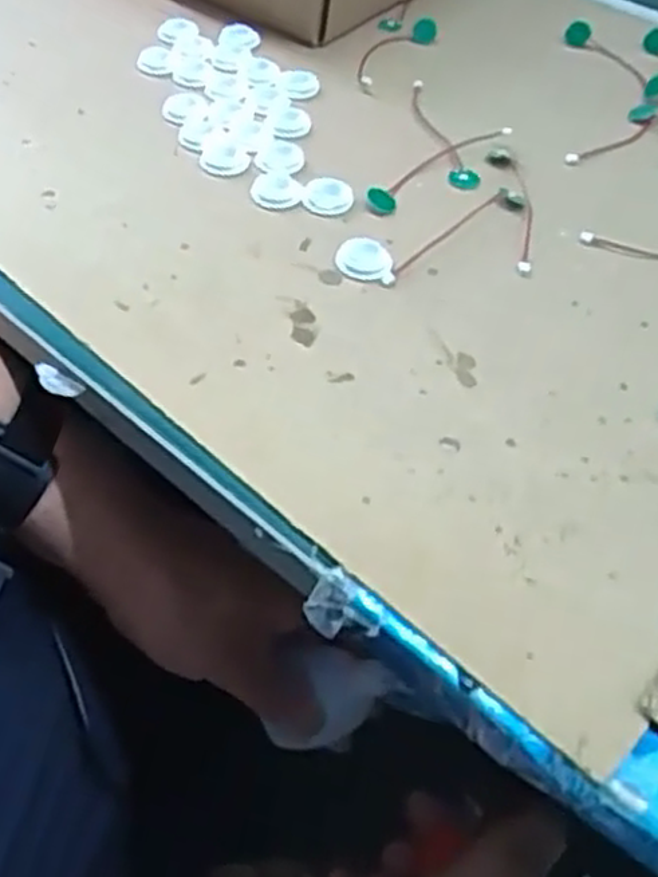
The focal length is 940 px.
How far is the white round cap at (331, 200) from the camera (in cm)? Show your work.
Edge pixels: (301, 198), (354, 198)
Actual span ≈ 2.4 cm
Apparent span = 354 − 301 = 53 px
Distance = focal length × actual span / apparent span = 940 × 2.4 / 53 = 42.6 cm
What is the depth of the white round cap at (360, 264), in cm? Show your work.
Edge pixels: (333, 261), (393, 261)
Actual span ≈ 2.5 cm
Apparent span = 393 − 333 = 60 px
Distance = focal length × actual span / apparent span = 940 × 2.5 / 60 = 39.2 cm
